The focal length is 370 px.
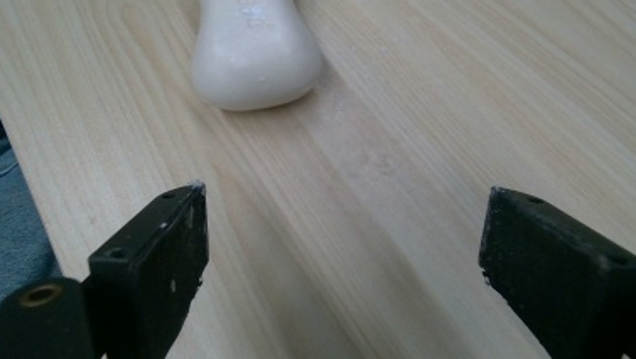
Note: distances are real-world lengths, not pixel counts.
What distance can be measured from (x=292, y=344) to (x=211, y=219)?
55 mm

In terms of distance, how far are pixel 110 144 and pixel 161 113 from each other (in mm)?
25

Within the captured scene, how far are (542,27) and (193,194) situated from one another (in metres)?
0.179

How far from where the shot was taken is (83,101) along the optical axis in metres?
0.161

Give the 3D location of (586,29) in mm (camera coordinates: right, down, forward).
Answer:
(126, -71, 174)

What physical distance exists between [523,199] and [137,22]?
0.600 ft

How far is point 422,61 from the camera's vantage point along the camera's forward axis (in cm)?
16.8

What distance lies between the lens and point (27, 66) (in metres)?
0.167

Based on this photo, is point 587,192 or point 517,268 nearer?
point 517,268

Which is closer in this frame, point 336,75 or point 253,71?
point 253,71

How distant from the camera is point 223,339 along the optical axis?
0.127m

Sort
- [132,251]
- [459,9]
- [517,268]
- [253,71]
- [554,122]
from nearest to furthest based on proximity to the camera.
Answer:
[132,251]
[517,268]
[253,71]
[554,122]
[459,9]

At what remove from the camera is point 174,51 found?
0.170 metres

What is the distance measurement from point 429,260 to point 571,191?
0.065 m

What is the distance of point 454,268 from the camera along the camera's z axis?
136 millimetres

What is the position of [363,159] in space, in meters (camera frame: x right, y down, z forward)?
(0.018, -0.008, 0.151)

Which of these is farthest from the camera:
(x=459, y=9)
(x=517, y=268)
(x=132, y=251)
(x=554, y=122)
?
(x=459, y=9)

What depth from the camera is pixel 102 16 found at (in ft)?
0.583

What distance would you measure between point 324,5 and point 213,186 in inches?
4.10

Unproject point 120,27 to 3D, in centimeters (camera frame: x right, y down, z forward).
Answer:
(-9.7, -7.4, 17.5)

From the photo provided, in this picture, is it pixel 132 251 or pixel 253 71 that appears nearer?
pixel 132 251

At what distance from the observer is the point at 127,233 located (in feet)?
0.226

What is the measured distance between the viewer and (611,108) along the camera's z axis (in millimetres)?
160
